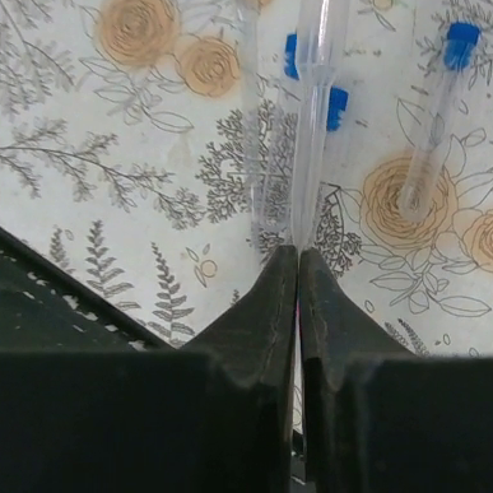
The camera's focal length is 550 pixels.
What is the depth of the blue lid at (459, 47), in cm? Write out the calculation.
True size ≈ 1.9 cm
Endpoints: (454, 69), (466, 23)
Apparent size = √((466 - 454)² + (69 - 23)²) = 48 px
Distance from the camera = focal length · true size / apparent size = 550 · 1.9 / 48 = 21.8 cm
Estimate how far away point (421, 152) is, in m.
0.233
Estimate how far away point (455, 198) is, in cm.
23.3
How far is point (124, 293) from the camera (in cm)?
24.9
